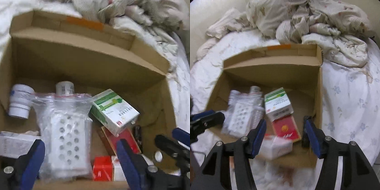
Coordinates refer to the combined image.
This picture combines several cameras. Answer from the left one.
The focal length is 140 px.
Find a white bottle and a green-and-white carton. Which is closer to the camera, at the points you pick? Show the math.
White bottle: pixel (20, 101), depth ≈ 19.7 cm
Green-and-white carton: pixel (114, 111), depth ≈ 23.1 cm
Depths: 19.7 < 23.1
Closer: white bottle
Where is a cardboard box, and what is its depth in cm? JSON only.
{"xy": [57, 54], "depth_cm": 19.5}
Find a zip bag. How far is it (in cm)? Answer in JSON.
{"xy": [65, 133], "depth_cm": 18.9}
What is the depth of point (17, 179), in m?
0.066
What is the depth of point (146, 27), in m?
0.468
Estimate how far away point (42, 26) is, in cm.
29.8
